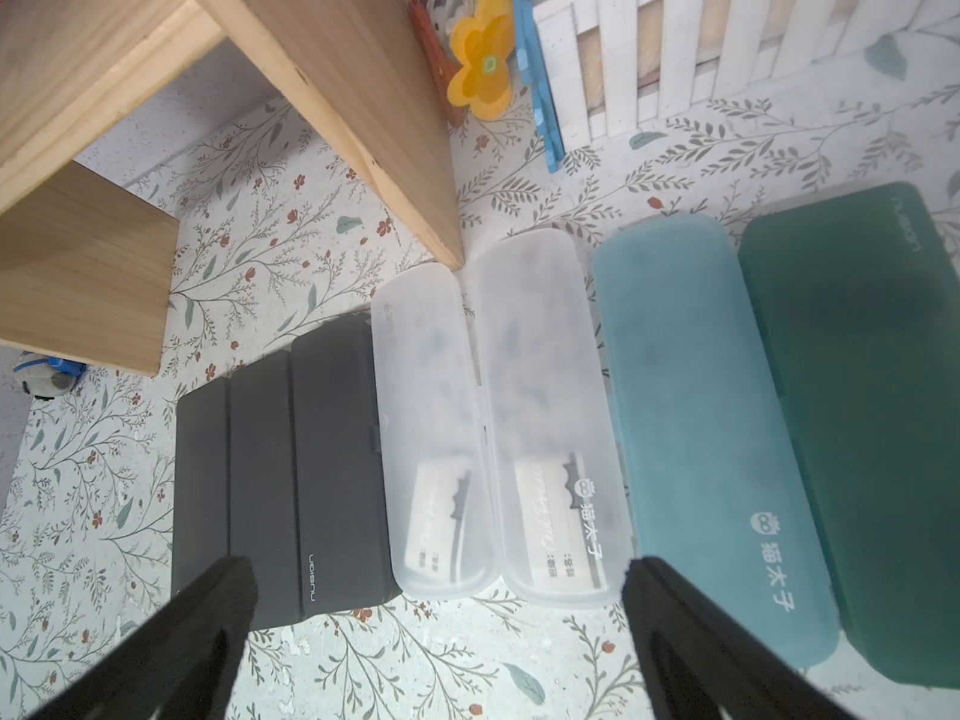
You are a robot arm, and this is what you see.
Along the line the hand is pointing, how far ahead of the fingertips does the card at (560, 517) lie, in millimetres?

115 mm

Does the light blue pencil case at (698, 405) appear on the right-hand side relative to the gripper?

yes

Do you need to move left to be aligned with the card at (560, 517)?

no

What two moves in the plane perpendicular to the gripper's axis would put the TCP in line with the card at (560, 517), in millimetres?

right 72 mm, then down 104 mm

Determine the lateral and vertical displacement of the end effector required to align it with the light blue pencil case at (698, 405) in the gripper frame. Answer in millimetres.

right 142 mm, then down 36 mm

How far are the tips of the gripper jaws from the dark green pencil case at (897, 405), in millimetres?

221 mm

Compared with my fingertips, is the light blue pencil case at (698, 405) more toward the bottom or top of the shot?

top

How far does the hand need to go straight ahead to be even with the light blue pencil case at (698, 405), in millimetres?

126 mm

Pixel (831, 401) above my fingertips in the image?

yes

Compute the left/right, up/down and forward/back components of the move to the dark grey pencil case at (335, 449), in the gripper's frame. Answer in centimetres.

left 8.3 cm, then down 11.4 cm, then forward 18.6 cm

